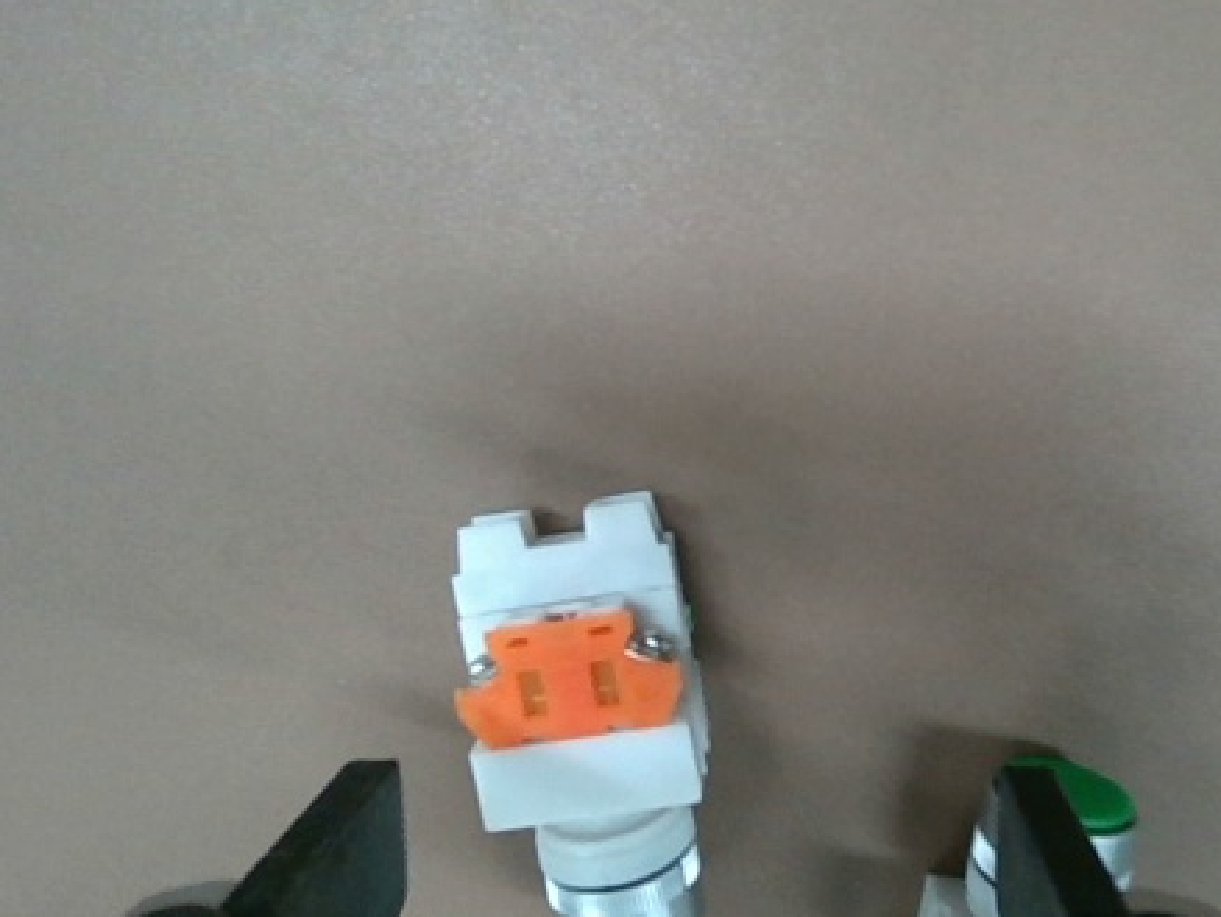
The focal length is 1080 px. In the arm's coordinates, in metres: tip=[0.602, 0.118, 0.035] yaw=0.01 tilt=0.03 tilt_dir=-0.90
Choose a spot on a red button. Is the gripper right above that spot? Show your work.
Red button: pixel (584, 731)
Where the gripper would land: (703, 791)
Error right in the image ≈ -0.019 m
Error up in the image ≈ 0.011 m
Image right, in the arm's axes = (cos(yaw), sin(yaw)) = (cos(0.01), sin(0.01)) = (1.000, 0.010)
Image up, in the arm's axes = (-sin(yaw), cos(yaw)) = (-0.010, 1.000)
Move = error right × image right + error up × image up = -0.019 × (1.000, 0.010) + 0.011 × (-0.010, 1.000) = (-0.019, 0.011) m
New position = tip + move = (0.602, 0.118) + (-0.019, 0.011) = (0.583, 0.129) m
Distance to move = √((-0.019)² + 0.011²) = 0.022 m
Lined up (within 0.02 m)? 0.022 ≥ 0.02, so no
